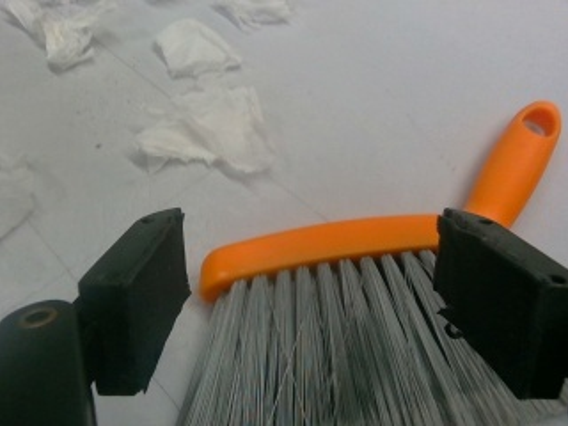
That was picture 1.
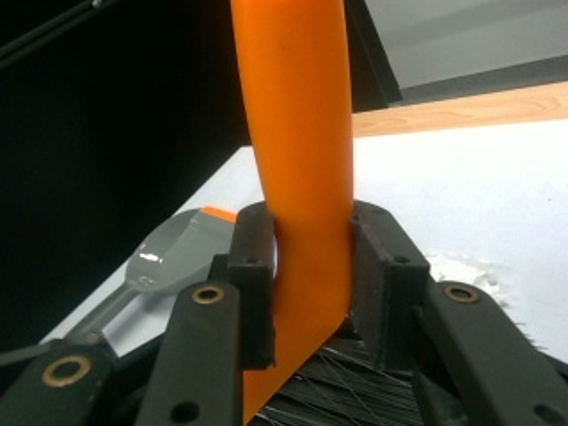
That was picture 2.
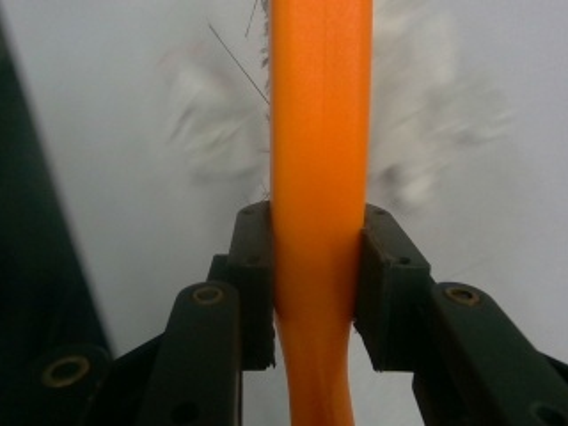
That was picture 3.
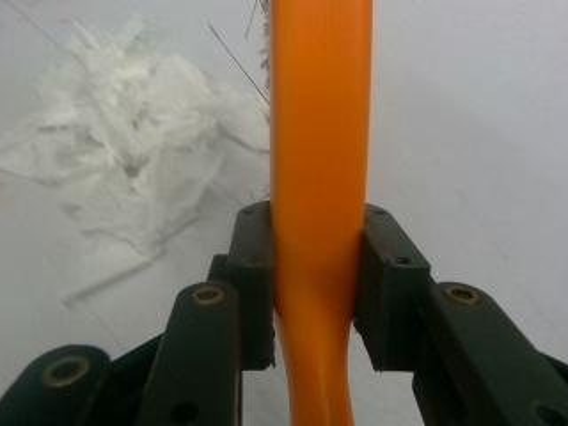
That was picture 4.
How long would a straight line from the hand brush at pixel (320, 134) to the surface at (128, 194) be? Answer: 6.5 inches
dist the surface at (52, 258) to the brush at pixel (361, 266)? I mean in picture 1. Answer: 4.7 inches
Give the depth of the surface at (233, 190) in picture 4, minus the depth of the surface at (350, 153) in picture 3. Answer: 5.1 inches
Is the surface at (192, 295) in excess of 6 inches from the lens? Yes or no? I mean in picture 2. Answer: No
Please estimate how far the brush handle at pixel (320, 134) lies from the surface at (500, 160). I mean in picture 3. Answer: 7.0 inches
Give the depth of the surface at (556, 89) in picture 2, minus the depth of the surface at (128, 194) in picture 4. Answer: 7.2 inches
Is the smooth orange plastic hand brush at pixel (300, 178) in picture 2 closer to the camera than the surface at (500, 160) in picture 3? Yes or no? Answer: Yes
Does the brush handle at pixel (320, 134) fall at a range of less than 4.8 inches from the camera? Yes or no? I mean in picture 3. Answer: Yes
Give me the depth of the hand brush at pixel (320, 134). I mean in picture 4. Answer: 3.3 inches
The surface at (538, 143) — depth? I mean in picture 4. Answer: 8.9 inches
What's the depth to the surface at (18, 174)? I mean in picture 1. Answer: 6.8 inches
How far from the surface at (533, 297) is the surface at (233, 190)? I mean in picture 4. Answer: 6.4 inches
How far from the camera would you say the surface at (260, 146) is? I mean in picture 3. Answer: 8.9 inches
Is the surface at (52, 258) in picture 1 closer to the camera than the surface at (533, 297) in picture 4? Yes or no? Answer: Yes
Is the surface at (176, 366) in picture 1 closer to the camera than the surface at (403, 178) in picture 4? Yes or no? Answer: Yes
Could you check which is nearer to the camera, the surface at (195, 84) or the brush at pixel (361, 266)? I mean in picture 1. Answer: The brush at pixel (361, 266)
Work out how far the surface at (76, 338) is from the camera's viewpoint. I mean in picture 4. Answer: 7.3 inches
